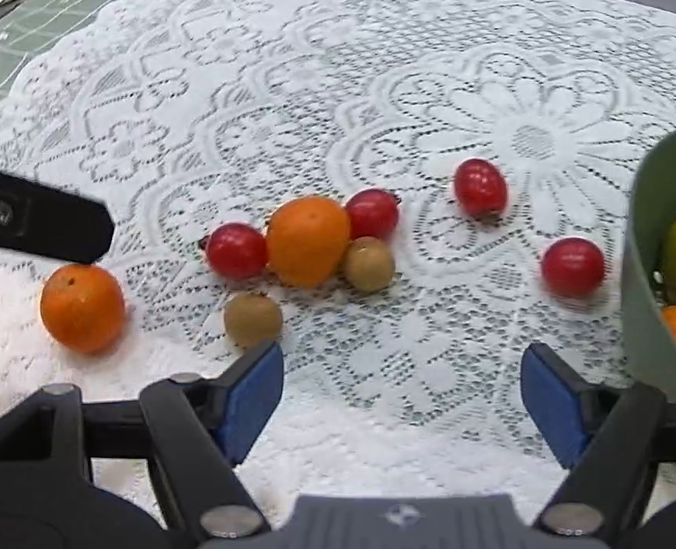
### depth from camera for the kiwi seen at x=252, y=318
around 10.3 inches

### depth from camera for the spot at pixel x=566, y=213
around 12.3 inches

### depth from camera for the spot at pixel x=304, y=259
around 10.6 inches

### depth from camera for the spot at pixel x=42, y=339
around 11.2 inches

